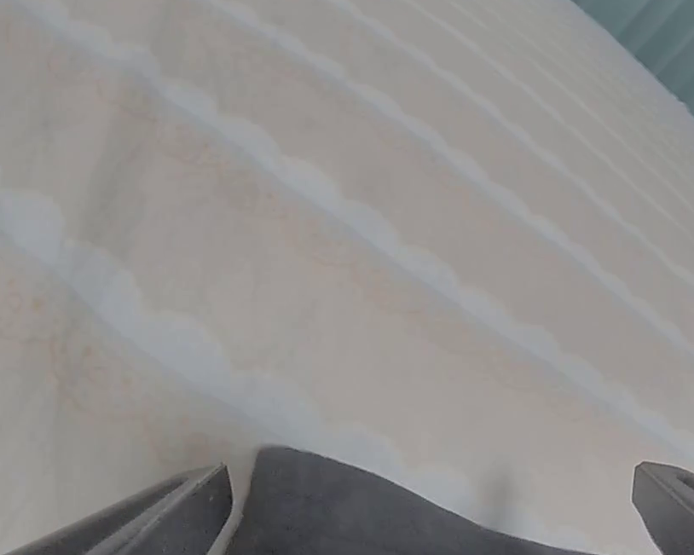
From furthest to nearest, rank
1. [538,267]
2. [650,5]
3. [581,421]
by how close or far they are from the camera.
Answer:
[650,5]
[538,267]
[581,421]

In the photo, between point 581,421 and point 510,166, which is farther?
point 510,166

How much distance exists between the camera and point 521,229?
21.2 cm

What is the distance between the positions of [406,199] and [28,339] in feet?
0.473

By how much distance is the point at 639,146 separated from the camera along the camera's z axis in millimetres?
397

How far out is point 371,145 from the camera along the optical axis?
0.195 meters

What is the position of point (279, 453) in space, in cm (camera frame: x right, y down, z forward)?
(-1.9, 4.6, 11.3)

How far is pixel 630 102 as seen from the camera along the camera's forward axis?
1.628 feet

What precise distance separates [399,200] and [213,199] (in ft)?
0.253

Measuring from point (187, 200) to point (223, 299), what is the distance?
0.120 ft

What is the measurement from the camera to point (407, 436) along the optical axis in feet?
0.430

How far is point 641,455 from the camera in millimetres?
164

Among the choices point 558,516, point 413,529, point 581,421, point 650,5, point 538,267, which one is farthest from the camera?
point 650,5

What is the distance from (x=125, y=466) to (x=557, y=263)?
20.4 centimetres

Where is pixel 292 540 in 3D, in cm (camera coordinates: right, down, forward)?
(-1.5, 6.3, 9.9)

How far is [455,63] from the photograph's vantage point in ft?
0.928

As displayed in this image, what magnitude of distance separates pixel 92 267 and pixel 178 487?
6.7 centimetres

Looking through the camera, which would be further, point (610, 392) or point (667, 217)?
point (667, 217)

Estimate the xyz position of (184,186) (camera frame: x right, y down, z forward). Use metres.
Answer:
(-0.055, -0.030, 0.144)

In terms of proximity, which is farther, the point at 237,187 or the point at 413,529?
the point at 237,187

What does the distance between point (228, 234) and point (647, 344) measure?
0.224 m

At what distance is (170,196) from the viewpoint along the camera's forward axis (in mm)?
140

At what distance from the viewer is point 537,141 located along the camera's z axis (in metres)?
0.275
